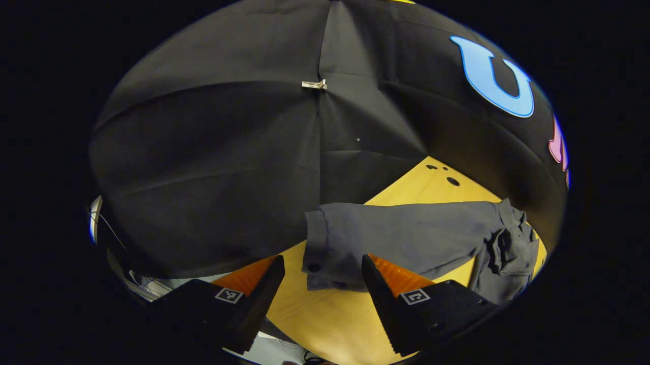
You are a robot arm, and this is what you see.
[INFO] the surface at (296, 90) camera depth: 45.8 cm.
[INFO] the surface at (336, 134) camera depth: 60.7 cm.
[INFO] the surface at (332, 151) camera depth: 63.3 cm.
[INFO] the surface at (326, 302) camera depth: 15.1 cm.
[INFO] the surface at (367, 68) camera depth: 46.2 cm.
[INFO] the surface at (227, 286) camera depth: 7.4 cm.
